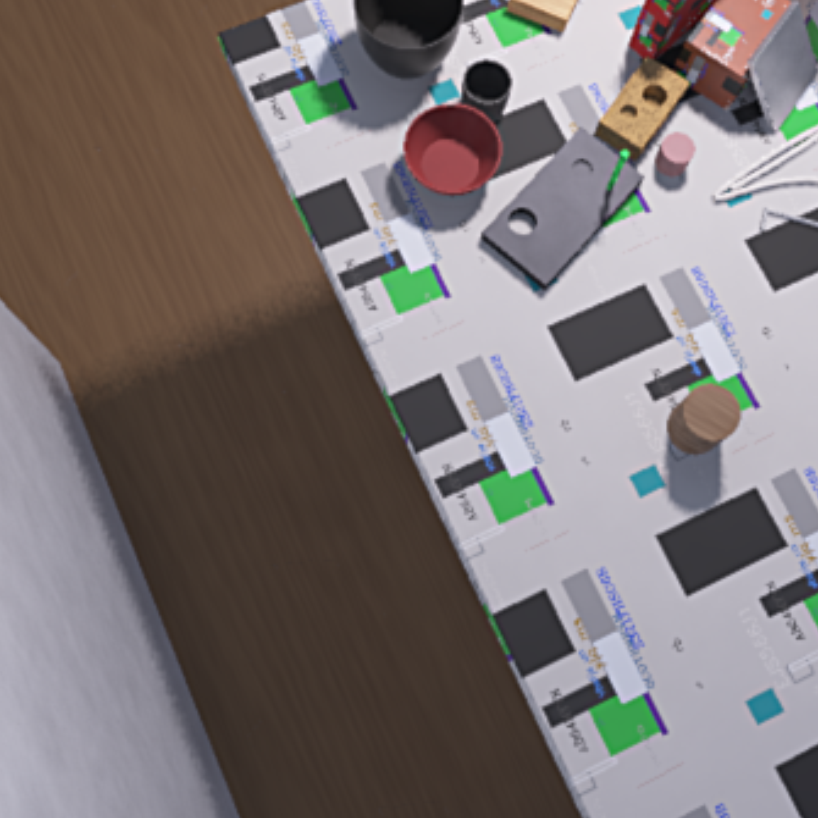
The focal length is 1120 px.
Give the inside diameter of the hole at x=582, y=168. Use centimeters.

1.8

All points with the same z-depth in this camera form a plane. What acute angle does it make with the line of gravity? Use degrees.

76

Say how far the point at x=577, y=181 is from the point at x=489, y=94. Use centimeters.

11.2

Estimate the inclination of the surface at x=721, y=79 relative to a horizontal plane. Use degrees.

89

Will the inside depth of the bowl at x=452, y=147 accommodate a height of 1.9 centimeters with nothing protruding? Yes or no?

Yes.

